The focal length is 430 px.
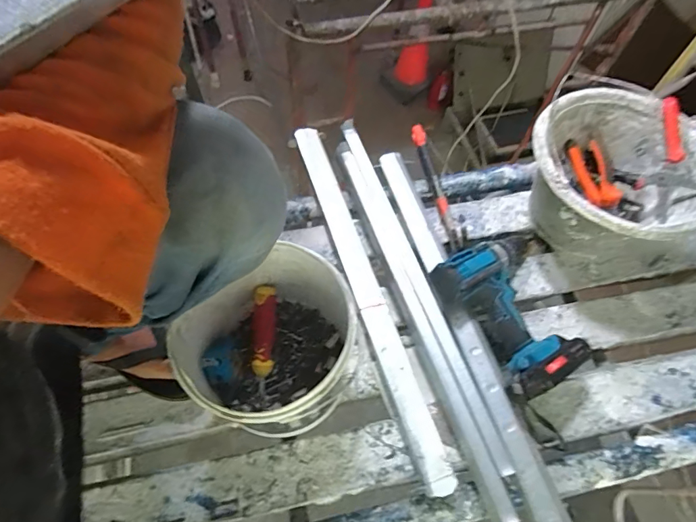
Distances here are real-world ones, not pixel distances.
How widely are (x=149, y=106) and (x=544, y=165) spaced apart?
1.704 ft

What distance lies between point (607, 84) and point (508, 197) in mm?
211

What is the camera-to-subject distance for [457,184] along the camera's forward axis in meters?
0.743

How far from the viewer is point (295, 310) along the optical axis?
1.990 feet

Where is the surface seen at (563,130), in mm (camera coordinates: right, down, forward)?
(338, -204, 680)

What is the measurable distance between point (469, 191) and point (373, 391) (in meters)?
0.388

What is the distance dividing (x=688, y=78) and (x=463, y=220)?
907 mm

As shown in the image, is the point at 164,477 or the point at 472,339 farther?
the point at 472,339

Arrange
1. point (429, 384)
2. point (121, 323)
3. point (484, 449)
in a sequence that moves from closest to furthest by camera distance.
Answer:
point (121, 323)
point (484, 449)
point (429, 384)

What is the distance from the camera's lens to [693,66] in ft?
3.614

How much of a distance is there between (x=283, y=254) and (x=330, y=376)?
5.90 inches

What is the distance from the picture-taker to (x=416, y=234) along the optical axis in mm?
679

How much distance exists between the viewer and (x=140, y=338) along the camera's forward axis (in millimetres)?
541

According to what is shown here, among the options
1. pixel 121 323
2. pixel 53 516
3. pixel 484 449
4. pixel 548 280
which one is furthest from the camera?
pixel 548 280

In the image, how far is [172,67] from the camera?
0.229m

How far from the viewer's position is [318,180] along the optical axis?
716 mm

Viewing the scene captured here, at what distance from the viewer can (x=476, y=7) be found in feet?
4.241

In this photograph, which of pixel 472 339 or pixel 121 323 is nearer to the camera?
pixel 121 323

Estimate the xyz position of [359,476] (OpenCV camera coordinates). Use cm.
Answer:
(1.4, 26.2, 52.7)

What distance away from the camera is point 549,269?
2.205 ft

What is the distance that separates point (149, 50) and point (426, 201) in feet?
1.827

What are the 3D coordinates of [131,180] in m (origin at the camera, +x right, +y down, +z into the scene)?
(-0.088, -0.033, 0.176)

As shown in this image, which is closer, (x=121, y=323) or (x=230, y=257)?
(x=121, y=323)
